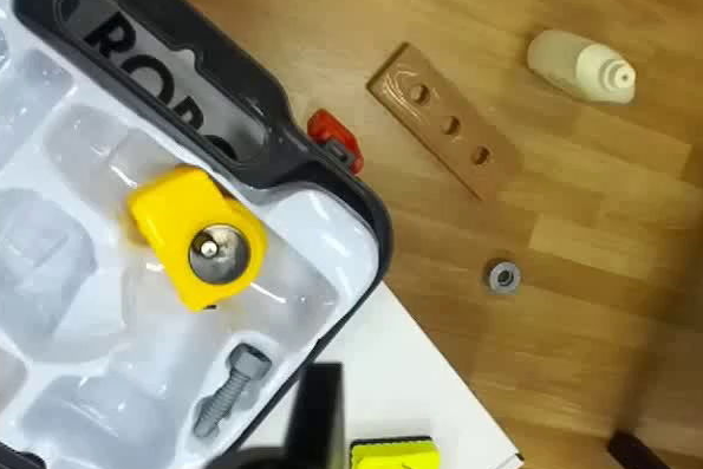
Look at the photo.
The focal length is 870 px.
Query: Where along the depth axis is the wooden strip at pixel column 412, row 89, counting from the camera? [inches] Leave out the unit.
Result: 22.5
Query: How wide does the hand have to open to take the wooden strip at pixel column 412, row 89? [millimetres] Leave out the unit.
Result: 41
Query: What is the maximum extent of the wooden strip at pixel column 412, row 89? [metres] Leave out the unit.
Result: 0.118
